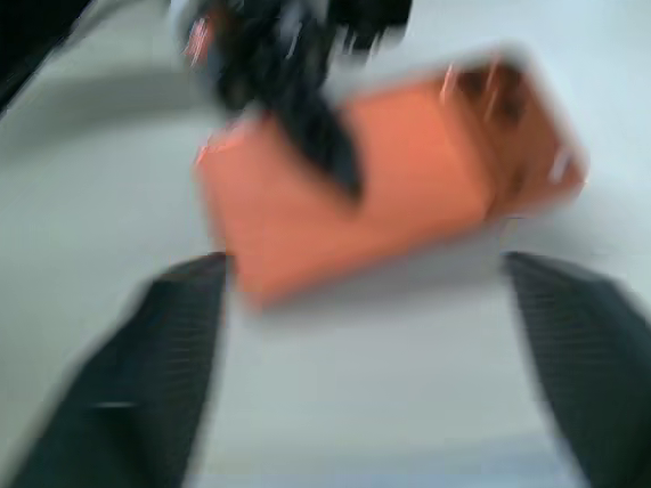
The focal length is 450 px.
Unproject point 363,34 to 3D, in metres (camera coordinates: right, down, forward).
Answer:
(0.020, -0.109, 0.231)

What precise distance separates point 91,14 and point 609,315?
17.53 inches

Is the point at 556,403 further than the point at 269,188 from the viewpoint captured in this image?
No

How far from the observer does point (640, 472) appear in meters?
0.062

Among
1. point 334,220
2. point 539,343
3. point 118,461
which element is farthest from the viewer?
point 334,220

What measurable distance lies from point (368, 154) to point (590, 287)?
13.3cm

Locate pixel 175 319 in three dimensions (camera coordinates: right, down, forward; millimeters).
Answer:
(-23, 12, 69)

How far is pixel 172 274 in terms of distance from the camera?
82 millimetres

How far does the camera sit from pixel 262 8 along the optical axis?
19.9 centimetres

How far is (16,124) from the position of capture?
275mm

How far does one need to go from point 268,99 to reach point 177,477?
0.527ft

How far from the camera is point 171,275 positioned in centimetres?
8.1

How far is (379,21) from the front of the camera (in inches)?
8.84

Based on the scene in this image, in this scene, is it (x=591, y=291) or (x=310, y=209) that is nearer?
(x=591, y=291)

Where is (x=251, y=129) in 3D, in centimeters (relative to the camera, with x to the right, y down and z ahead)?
(-3.3, -5.1, 20.0)

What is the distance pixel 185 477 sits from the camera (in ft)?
0.236

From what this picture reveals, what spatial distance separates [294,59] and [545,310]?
154 mm

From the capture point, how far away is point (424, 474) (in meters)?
0.151

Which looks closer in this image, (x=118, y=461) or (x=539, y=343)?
(x=118, y=461)

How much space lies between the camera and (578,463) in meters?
0.073

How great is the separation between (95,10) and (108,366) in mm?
421

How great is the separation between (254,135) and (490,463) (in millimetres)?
158

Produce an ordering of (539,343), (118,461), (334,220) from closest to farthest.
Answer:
(118,461)
(539,343)
(334,220)
